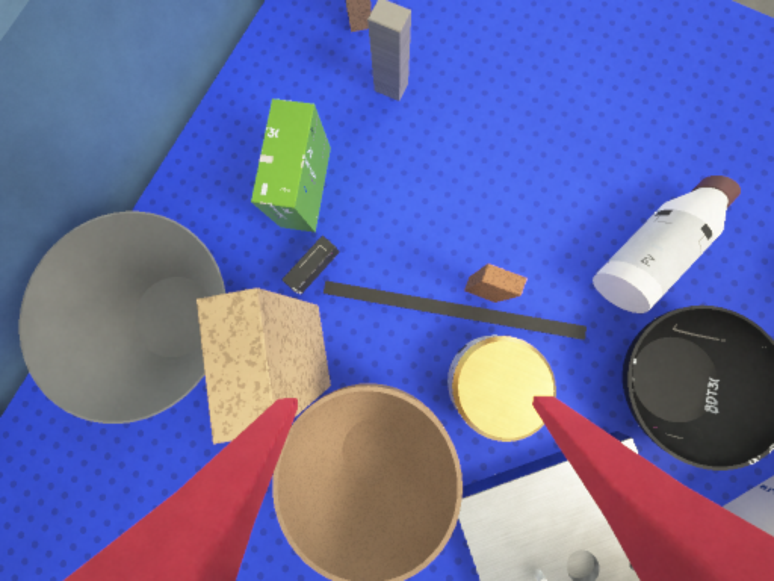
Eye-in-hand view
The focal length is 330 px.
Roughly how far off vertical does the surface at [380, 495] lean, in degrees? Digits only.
55
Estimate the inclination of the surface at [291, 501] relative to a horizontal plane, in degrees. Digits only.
82
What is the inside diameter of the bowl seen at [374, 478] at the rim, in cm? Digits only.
13
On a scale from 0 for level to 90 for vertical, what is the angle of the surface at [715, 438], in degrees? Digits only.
48
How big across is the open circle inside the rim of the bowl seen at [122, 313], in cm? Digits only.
16
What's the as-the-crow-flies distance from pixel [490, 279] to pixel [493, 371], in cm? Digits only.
8
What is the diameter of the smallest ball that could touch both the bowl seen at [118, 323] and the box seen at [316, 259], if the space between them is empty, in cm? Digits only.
5
